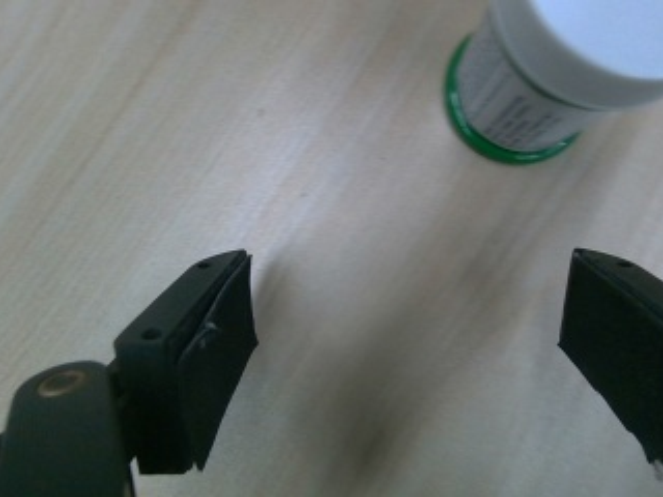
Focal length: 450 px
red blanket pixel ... No red blanket in view.
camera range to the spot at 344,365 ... 117 millimetres.
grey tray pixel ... Not in frame.
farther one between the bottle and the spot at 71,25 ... The spot at 71,25.
